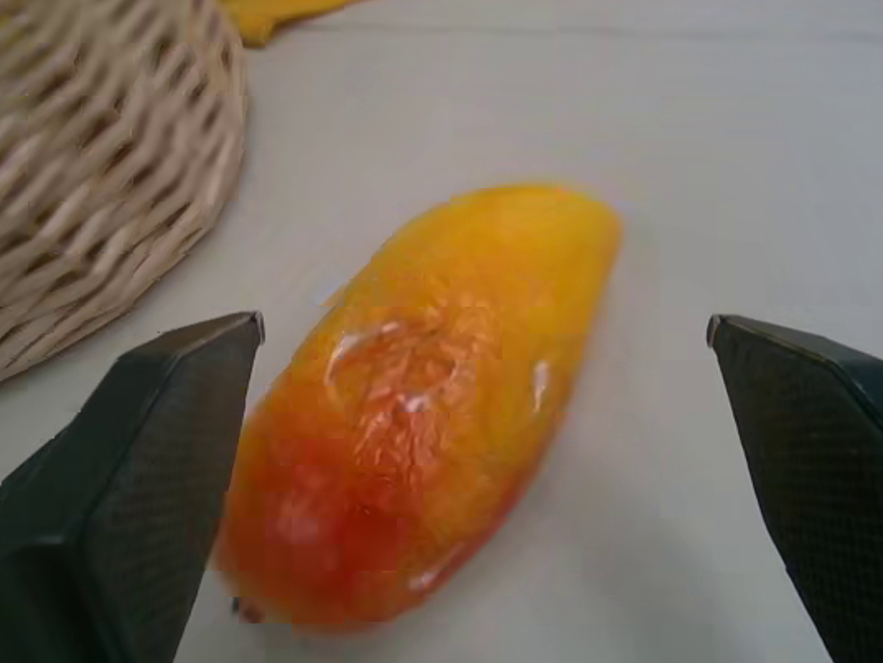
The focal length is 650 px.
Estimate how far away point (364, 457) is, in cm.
11.2
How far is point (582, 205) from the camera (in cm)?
15.4
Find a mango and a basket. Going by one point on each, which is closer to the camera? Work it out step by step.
Mango: at (411, 419), depth ≈ 11.5 cm
Basket: at (84, 73), depth ≈ 15.2 cm
Comparison: 11.5 < 15.2
Closer: mango
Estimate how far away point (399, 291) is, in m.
0.131
